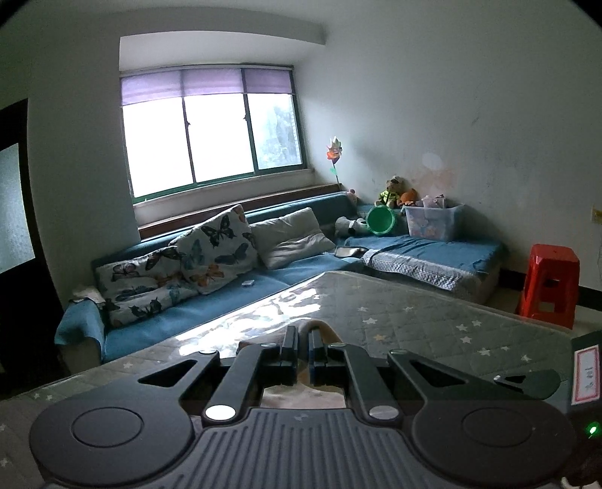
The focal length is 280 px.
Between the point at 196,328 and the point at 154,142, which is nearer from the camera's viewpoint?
the point at 196,328

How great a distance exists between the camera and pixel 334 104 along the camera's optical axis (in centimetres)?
263.6

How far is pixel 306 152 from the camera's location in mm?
3286

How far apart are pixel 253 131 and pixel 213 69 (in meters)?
0.91

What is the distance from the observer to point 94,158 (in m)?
1.49

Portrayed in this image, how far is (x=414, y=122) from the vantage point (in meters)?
2.01

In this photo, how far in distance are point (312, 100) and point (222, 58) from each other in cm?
116.2

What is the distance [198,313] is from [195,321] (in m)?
0.09

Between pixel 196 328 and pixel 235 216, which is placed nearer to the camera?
pixel 196 328

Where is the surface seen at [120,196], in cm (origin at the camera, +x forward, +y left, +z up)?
(168.8, 131.7, 50.3)

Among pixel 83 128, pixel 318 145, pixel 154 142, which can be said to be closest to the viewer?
pixel 83 128

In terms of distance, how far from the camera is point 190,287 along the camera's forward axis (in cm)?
176.1

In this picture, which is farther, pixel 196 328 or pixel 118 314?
pixel 118 314

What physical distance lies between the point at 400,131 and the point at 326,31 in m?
1.48

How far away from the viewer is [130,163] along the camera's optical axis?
2274mm

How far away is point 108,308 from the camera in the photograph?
4.739ft

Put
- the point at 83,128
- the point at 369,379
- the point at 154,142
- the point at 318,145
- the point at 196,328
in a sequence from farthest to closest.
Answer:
the point at 318,145, the point at 154,142, the point at 83,128, the point at 196,328, the point at 369,379

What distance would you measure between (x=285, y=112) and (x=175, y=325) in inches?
111.48

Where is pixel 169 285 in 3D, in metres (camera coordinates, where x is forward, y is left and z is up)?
(1.708, 0.871, -0.134)

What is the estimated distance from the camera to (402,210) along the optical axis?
2.23 m

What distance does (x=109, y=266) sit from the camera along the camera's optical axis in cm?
158.3

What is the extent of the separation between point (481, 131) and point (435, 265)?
3.611 feet

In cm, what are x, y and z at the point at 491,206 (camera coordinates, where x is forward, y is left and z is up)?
(172.7, -142.6, 44.4)
